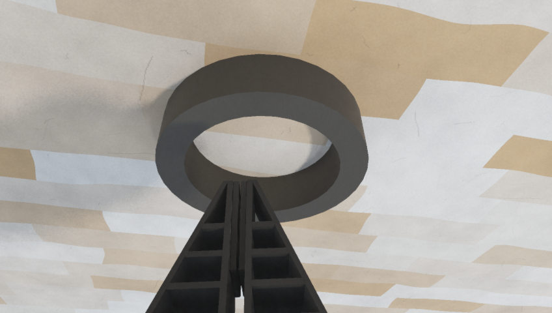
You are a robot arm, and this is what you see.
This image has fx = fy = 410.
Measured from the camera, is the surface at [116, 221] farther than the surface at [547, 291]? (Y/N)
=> N.
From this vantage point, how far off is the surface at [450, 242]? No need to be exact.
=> 312 millimetres.
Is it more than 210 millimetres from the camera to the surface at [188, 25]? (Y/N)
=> N.
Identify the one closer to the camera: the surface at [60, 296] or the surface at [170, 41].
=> The surface at [170, 41].
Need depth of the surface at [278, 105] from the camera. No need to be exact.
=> 165 millimetres.
